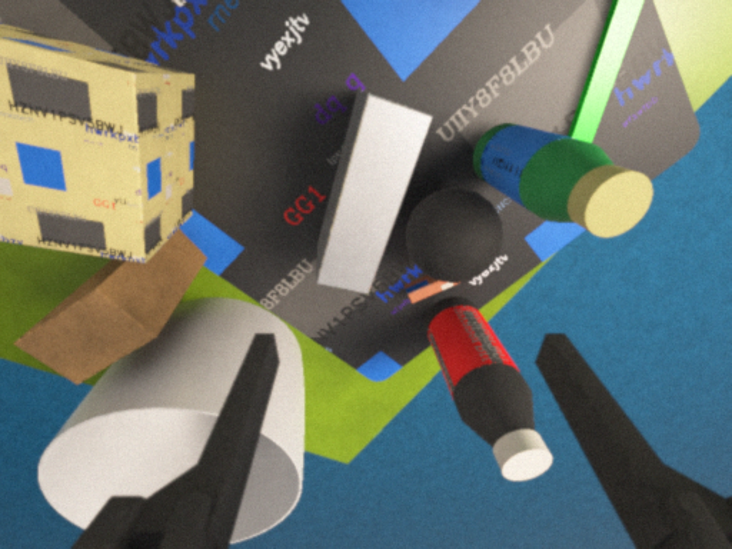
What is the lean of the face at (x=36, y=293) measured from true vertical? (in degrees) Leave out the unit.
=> 90
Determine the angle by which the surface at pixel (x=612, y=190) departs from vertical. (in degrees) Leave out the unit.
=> 90
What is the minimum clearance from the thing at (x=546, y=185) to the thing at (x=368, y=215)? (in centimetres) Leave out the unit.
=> 5.7
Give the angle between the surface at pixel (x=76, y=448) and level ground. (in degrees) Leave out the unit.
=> 89
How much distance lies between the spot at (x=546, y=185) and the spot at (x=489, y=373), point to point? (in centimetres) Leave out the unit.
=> 12.7
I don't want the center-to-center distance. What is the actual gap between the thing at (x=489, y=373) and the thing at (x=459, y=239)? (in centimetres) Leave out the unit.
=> 4.3
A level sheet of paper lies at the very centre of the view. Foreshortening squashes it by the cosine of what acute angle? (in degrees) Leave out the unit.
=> 30
